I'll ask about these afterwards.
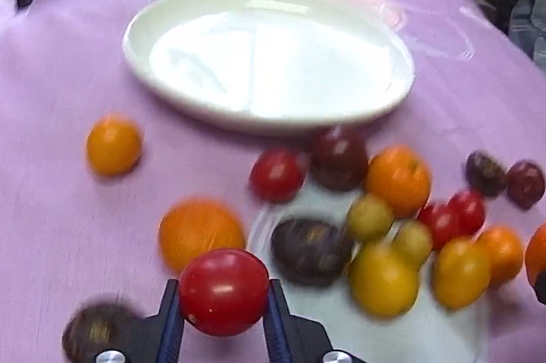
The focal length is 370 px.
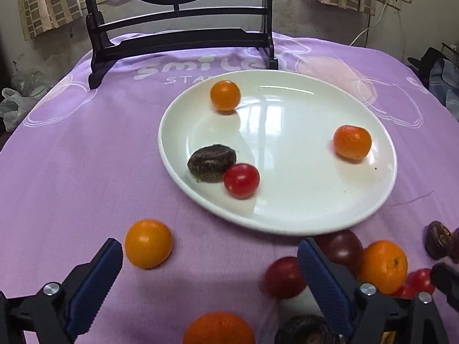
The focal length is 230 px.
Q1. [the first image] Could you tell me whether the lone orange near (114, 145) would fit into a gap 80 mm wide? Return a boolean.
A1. true

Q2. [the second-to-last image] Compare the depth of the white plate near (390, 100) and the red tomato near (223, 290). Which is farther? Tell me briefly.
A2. I'd go with the white plate.

